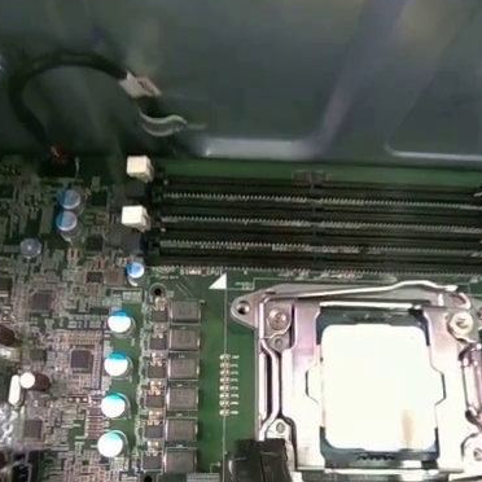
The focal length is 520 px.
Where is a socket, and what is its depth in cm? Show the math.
Pixel: (375, 382)
Opposite edges: (370, 285), (376, 474)
Span in pixels = sqrt((376 - 370)^2 + (474 - 285)^2) = 189 px
Real span: about 6.7 cm
Distance = focal length * real span / span in pixels = 520 * 6.7 / 189 = 18.4 cm
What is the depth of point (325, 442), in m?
0.175
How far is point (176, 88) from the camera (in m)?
0.175
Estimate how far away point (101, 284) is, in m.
0.193
